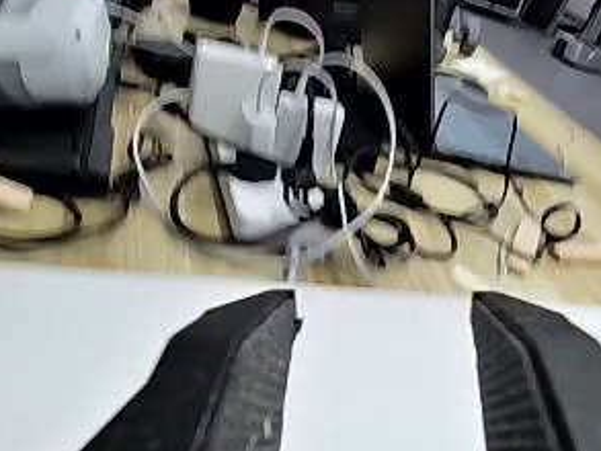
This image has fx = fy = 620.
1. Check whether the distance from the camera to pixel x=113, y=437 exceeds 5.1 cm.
yes
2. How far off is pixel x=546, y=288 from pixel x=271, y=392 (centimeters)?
59.7 cm
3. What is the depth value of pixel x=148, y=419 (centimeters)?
6.5 cm
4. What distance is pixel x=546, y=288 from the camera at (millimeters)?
614 mm
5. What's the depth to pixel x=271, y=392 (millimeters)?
78 mm
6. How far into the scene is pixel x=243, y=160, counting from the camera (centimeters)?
53.8 cm
